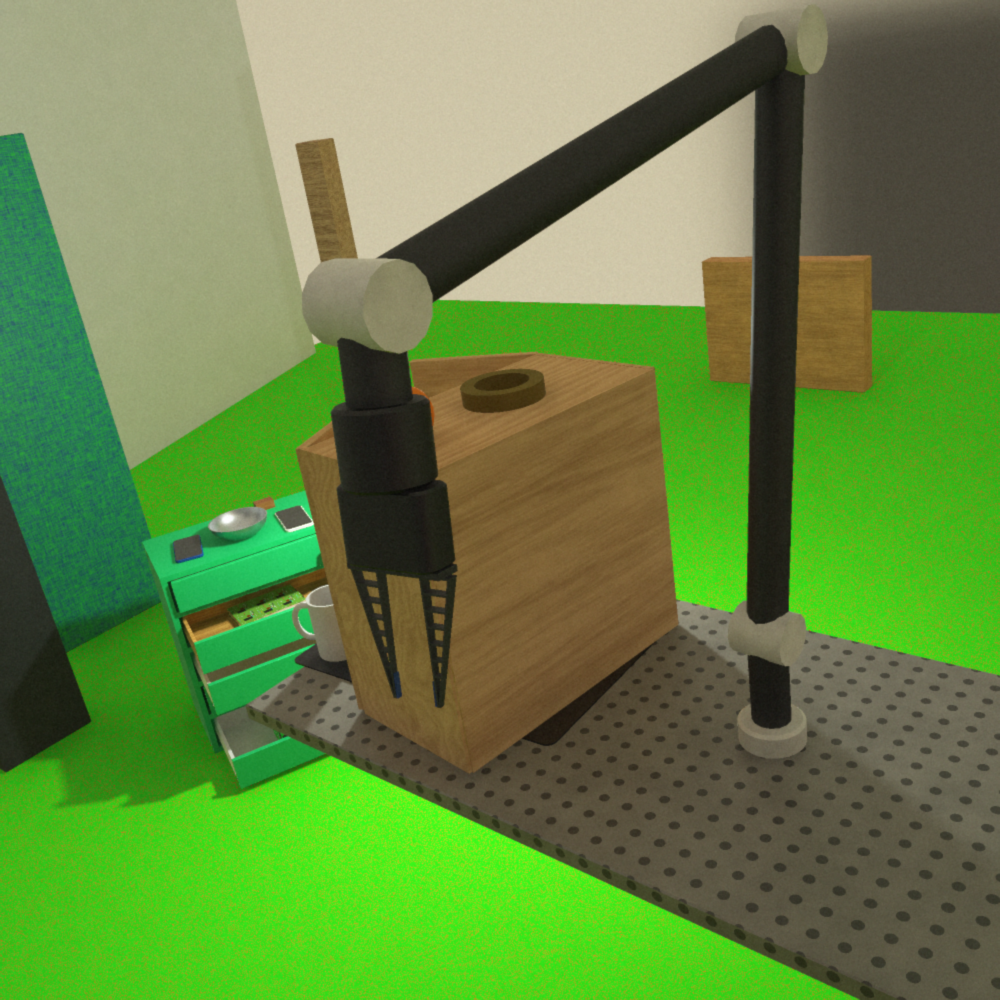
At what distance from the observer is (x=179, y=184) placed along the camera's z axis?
212.55 inches

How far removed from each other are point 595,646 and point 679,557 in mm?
1917

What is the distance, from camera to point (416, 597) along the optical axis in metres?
1.227

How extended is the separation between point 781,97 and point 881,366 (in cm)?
402.3

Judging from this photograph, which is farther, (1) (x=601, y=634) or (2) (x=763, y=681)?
(1) (x=601, y=634)

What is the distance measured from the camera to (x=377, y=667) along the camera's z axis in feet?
4.510

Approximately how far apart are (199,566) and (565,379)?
141.2 cm

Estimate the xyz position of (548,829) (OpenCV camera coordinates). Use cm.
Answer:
(5.7, 38.7, 118.6)

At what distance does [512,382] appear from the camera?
1.399m

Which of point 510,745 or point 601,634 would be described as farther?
point 601,634

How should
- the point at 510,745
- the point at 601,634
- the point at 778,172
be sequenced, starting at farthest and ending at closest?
the point at 601,634
the point at 510,745
the point at 778,172

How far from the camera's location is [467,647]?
1247mm

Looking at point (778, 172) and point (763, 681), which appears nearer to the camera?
point (778, 172)

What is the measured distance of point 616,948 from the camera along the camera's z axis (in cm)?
189.1

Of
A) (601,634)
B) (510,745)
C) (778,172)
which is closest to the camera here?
(778,172)

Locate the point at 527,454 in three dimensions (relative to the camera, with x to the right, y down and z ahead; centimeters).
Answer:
(3.4, -5.7, 125.5)

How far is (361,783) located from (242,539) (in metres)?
0.686

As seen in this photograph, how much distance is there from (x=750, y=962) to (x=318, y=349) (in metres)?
5.579

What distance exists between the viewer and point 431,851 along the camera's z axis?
2.204m

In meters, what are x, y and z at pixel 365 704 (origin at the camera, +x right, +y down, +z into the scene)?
(-0.193, 0.293, 1.446)

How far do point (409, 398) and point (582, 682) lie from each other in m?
0.787

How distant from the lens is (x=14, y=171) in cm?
297.3

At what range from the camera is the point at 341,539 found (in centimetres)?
131.2
